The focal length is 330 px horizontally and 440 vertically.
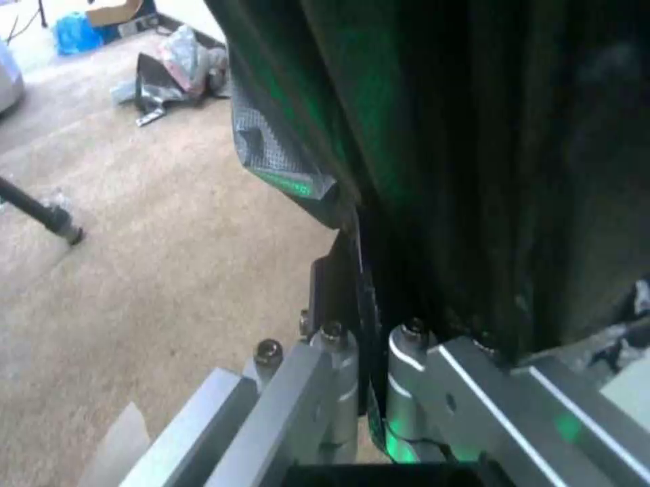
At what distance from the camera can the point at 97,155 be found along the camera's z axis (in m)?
0.852

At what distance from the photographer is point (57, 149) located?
89.5 centimetres

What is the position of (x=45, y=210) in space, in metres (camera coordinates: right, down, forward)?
(-0.523, -0.045, 0.607)

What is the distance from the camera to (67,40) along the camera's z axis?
4.866 ft

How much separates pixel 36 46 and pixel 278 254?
177.3cm

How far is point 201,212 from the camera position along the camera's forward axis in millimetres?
668

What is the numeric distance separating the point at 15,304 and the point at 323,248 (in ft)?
1.745

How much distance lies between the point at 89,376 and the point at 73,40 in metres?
1.555

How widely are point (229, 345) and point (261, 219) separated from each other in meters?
0.223

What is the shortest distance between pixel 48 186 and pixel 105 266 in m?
0.350

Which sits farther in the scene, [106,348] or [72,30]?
[72,30]

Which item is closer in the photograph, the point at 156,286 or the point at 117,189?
the point at 156,286

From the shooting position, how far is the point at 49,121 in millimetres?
1015

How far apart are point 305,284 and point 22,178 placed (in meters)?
0.796

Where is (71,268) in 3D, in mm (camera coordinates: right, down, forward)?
(-467, 36, 599)

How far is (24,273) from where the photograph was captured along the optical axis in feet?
1.976

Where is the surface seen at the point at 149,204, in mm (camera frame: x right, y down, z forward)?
(-375, -61, 698)

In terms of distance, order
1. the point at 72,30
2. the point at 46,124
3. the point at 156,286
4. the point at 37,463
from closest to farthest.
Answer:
1. the point at 37,463
2. the point at 156,286
3. the point at 46,124
4. the point at 72,30

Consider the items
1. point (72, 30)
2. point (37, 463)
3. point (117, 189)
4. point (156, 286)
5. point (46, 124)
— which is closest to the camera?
point (37, 463)

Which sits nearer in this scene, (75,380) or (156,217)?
(75,380)

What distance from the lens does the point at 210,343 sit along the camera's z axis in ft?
1.562

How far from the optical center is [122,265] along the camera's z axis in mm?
591

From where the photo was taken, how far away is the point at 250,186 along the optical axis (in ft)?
2.337
